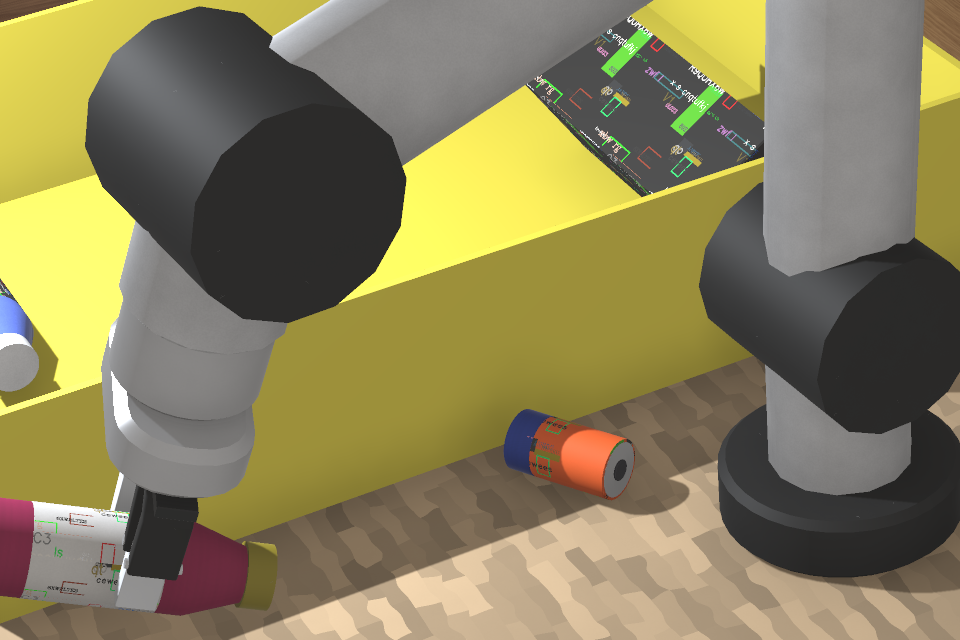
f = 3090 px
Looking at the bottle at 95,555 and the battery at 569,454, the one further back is the battery.
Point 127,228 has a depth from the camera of 187 centimeters.
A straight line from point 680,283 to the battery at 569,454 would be 13 centimeters long.
